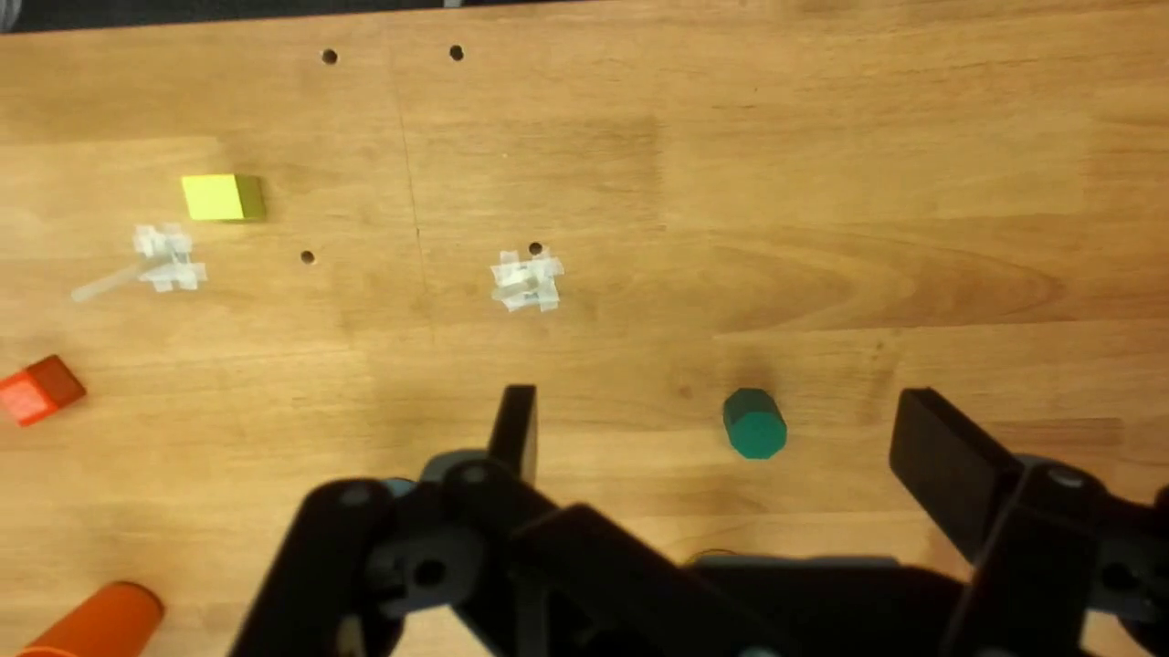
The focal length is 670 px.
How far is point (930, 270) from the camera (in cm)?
45.6
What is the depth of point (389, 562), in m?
0.107
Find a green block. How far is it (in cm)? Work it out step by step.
Position in the image: (756, 423)
Opposite edges: (736, 390), (770, 458)
Span in pixels = sqrt((770 - 736)**2 + (458 - 390)**2) = 76 px
Real span ~ 5.3 cm
Distance from the camera = focal length * real span / span in pixels = 670 * 5.3 / 76 = 46.7 cm
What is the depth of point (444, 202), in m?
0.451
